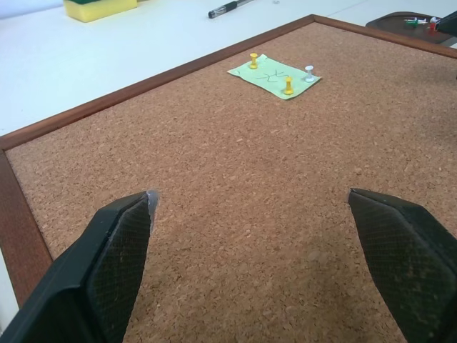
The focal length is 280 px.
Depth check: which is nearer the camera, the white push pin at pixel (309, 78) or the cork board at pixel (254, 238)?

the cork board

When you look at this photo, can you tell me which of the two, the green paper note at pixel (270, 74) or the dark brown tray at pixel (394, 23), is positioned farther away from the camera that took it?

the dark brown tray

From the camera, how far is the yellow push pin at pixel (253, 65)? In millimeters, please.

265mm

